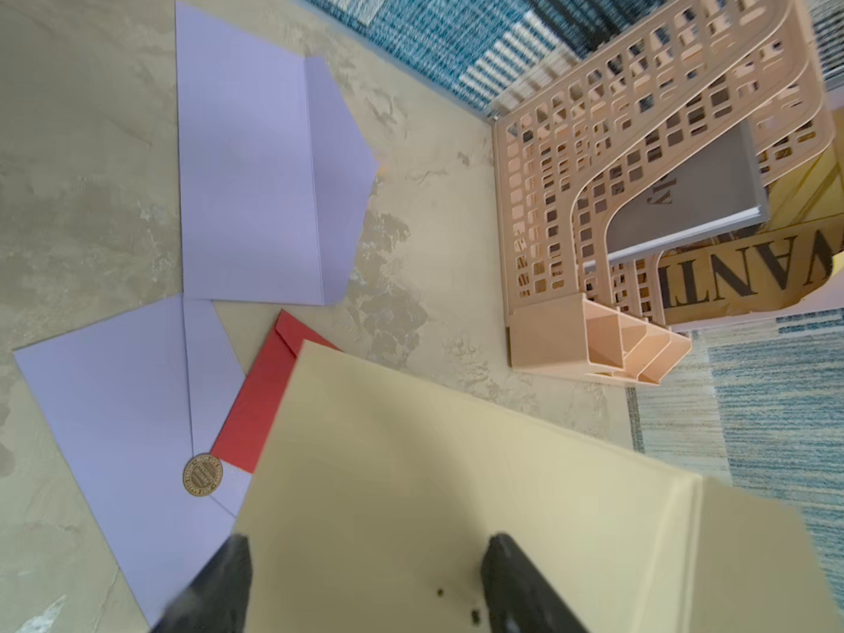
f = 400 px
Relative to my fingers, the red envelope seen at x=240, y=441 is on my left.
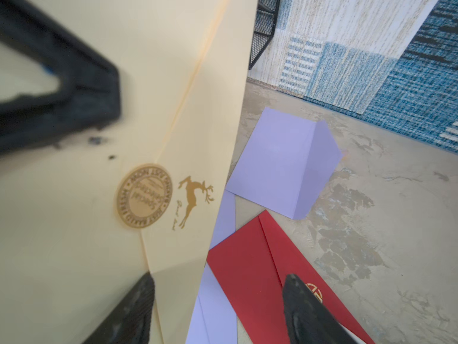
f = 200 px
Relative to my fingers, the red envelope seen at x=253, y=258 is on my right.
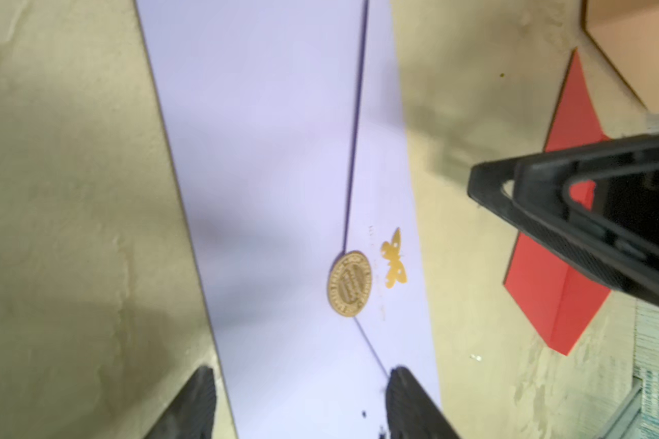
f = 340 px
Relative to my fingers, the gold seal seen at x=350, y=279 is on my right.
